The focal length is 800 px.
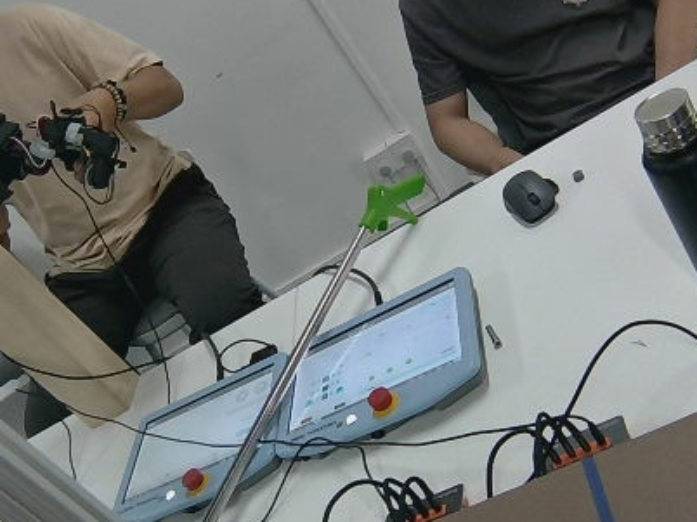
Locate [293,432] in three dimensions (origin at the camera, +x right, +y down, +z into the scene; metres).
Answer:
(-0.071, 0.224, 1.035)

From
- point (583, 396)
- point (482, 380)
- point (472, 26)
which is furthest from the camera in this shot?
point (472, 26)

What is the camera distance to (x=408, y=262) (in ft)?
4.058

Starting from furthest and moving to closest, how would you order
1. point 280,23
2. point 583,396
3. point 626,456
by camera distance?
point 280,23
point 583,396
point 626,456

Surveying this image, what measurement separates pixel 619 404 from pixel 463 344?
0.677ft

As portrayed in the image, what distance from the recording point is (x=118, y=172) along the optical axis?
166.0 centimetres

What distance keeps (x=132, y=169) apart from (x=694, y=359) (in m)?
1.216

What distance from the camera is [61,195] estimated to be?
164.3cm

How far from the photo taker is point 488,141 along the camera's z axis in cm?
153.1

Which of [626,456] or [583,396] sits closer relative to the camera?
[626,456]

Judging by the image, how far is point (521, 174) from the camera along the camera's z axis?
3.813ft

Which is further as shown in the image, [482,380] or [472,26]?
[472,26]

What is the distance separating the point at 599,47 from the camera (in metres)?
1.477

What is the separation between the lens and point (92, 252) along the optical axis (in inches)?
66.85

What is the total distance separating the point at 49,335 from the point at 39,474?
0.764 meters

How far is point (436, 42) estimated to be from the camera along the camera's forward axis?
1.601m

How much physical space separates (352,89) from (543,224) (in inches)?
57.70

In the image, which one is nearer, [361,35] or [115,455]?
[115,455]

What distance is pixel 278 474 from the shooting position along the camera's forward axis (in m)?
1.034

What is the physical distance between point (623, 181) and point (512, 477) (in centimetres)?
45.9

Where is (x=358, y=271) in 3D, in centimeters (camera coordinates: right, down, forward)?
(1.5, 1.7, 127.1)

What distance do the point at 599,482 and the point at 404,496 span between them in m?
0.228

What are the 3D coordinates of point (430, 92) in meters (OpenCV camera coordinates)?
(0.166, -0.342, 1.657)
